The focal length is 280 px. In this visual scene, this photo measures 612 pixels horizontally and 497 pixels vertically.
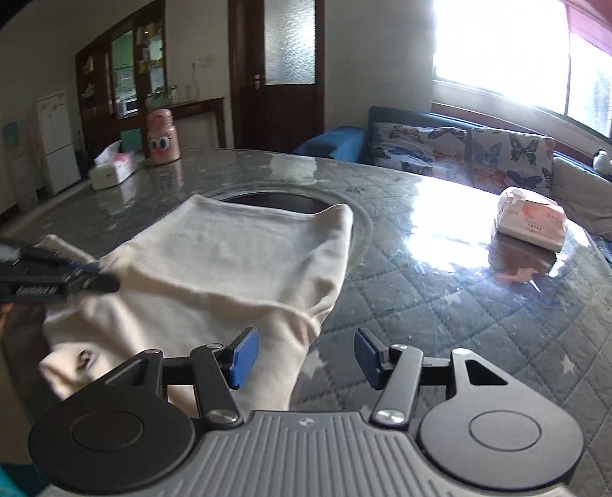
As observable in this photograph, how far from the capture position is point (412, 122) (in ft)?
5.24

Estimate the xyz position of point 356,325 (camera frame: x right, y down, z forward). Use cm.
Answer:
(4.1, 4.9, 22.7)

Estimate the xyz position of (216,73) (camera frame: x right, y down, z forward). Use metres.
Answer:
(-0.801, -1.716, 2.036)

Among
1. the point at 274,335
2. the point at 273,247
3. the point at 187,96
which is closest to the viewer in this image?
the point at 274,335

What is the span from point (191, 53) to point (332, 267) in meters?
2.84

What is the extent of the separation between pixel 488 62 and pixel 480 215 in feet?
8.26

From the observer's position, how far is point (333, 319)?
0.23 metres

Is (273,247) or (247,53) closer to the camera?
(273,247)

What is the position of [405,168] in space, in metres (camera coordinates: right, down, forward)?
(0.552, -0.536, 1.448)

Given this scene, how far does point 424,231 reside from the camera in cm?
35.5

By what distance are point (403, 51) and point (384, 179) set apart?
5.550ft

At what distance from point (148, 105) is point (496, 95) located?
309.3 cm

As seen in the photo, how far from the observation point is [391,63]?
1540 mm

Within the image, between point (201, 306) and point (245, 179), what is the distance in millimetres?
356

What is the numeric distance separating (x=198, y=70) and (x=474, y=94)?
2.48m

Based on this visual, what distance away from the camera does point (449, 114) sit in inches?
67.78

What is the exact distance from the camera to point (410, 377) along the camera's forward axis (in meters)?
0.07

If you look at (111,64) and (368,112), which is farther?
(111,64)

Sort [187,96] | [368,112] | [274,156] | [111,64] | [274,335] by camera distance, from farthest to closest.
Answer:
[111,64]
[187,96]
[368,112]
[274,156]
[274,335]

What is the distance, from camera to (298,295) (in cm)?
24.0

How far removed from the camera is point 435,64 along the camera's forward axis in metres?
1.49

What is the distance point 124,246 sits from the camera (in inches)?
11.71
